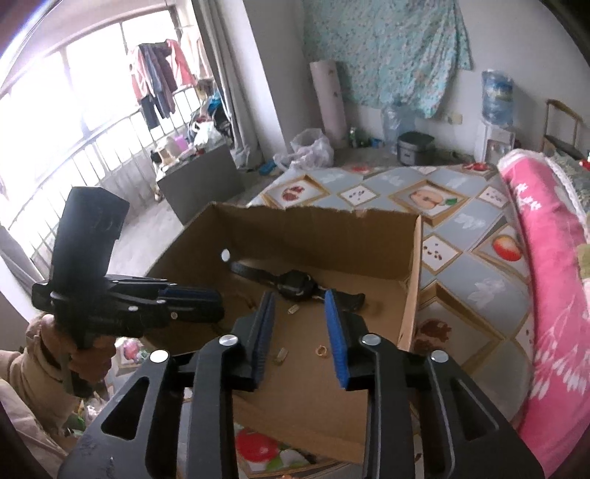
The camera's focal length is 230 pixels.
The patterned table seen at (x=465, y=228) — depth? Roughly 32.7 centimeters.
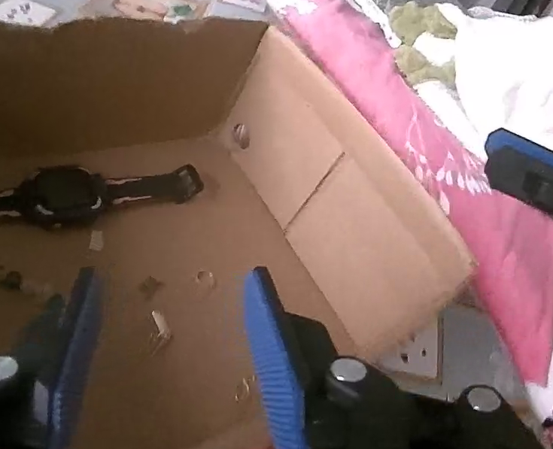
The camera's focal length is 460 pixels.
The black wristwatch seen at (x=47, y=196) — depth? Roughly 25.3 centimeters.
